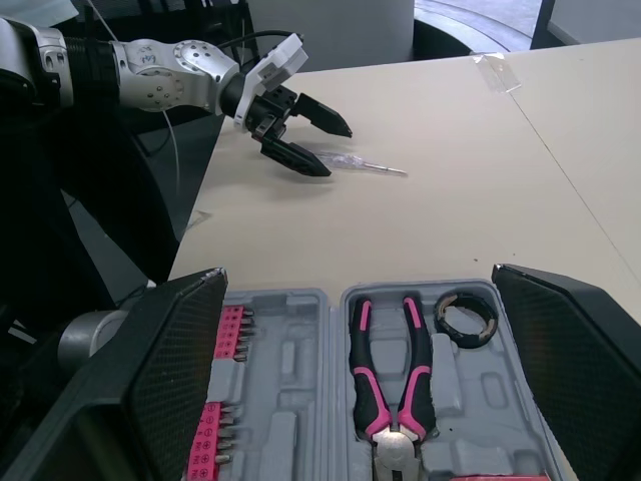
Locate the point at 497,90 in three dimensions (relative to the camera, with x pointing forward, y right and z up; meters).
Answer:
(0.561, 0.255, 0.216)

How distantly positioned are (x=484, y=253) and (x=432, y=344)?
117 mm

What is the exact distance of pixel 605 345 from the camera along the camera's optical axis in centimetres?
6.2

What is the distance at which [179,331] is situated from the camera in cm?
7.1

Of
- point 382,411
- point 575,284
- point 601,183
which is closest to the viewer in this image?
point 575,284

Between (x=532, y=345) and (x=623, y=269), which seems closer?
(x=532, y=345)

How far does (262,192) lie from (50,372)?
0.865ft

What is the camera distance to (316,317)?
30.6 cm

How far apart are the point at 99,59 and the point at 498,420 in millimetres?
441

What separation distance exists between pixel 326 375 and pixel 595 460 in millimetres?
213

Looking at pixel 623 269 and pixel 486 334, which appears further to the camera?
pixel 623 269

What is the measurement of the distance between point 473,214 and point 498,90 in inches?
10.99

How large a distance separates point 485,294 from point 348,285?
110mm

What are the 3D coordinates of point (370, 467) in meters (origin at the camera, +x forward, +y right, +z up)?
(0.227, 0.029, -0.132)

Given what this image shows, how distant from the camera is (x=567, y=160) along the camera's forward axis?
431 mm

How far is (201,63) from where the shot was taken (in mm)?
411

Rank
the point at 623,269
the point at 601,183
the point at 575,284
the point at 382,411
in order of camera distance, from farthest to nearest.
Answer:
the point at 601,183
the point at 623,269
the point at 382,411
the point at 575,284

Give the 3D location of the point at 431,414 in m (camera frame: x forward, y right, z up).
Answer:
(0.241, 0.069, -0.107)

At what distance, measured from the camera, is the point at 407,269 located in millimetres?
345

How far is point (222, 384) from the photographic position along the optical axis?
10.62 inches

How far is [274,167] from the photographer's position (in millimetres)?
474

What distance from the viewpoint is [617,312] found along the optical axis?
0.219 feet

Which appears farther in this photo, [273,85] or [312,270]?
[273,85]
